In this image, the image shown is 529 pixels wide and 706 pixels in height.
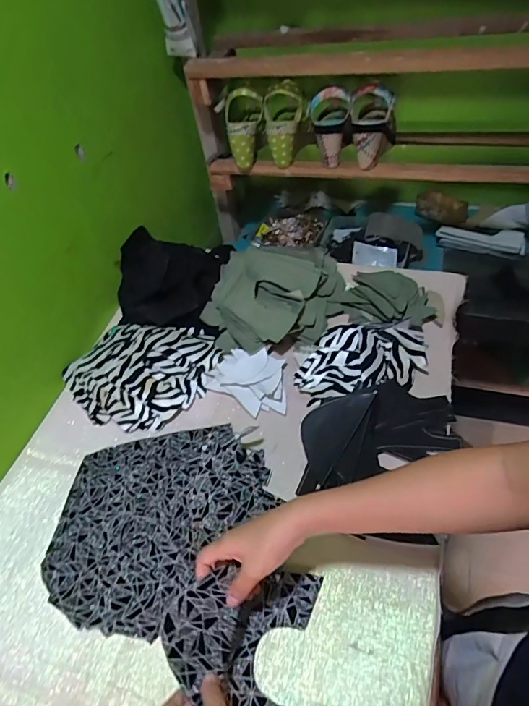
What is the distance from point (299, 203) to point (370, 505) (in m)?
1.080

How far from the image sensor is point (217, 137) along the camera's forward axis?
3.334ft

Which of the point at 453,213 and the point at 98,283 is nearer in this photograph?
the point at 98,283

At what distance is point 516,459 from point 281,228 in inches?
33.73

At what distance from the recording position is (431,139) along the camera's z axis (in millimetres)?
979

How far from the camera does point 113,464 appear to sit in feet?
2.065

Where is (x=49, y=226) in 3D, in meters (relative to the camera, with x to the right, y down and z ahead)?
(-0.330, -0.195, 0.674)

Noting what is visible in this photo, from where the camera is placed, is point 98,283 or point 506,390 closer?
point 98,283

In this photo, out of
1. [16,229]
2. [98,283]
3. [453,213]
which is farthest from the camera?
[453,213]

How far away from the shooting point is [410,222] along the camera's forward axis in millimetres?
1118

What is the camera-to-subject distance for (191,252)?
881mm

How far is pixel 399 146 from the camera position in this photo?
1.008 m

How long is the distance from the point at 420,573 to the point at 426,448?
0.523 feet

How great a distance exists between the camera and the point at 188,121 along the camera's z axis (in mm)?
1020

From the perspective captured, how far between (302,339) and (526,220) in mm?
748

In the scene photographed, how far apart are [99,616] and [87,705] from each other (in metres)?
0.080

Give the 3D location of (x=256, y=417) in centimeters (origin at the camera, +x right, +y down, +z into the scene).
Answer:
(-1.1, 9.7, 66.5)

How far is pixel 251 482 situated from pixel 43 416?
1.220 ft

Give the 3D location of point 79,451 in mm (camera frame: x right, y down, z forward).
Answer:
(-280, 150, 667)

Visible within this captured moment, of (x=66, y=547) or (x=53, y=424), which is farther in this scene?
(x=53, y=424)

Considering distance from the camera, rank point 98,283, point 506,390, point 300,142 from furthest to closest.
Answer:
point 506,390
point 300,142
point 98,283

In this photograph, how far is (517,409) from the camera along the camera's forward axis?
1350mm

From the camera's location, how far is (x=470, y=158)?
3.362 feet
